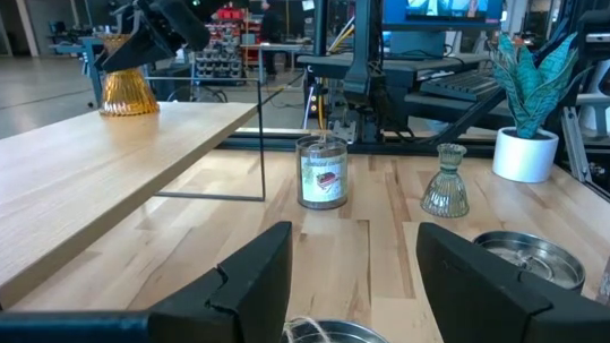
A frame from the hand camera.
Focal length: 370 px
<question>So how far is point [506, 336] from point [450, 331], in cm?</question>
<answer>Going straight from point [506, 336] to point [450, 331] covers 2.3 cm.</answer>
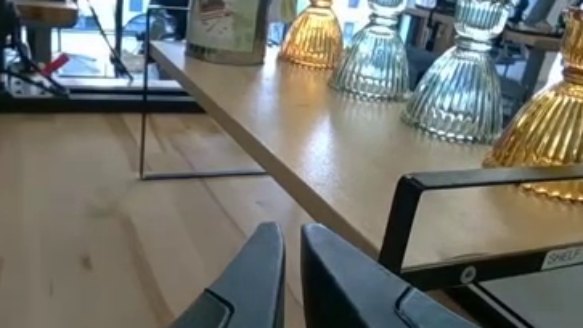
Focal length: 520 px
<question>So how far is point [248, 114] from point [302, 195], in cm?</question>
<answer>Going straight from point [248, 114] to point [302, 195] covers 10.1 cm.</answer>
